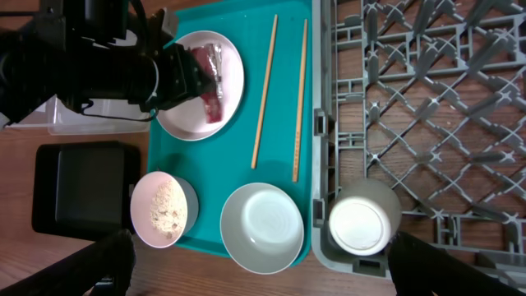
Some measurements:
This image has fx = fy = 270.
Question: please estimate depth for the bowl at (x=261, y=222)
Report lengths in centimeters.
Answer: 39.5 cm

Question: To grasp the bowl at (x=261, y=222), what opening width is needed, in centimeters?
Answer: 11.5 cm

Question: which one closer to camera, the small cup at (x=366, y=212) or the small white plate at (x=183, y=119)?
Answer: the small cup

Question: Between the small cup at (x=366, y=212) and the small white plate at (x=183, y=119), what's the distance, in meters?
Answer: 0.341 m

